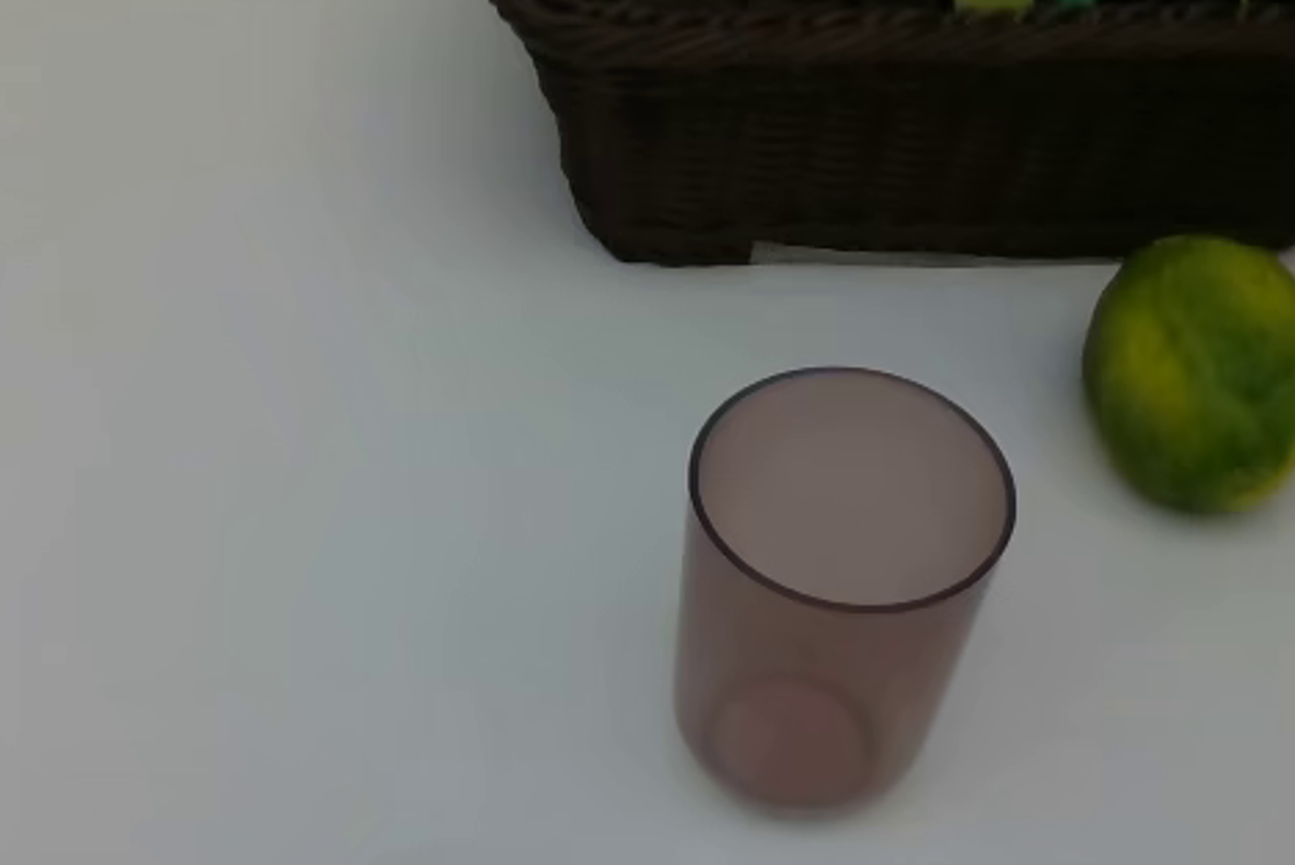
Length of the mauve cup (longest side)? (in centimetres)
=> 10.4 cm
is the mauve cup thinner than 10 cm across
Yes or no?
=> yes
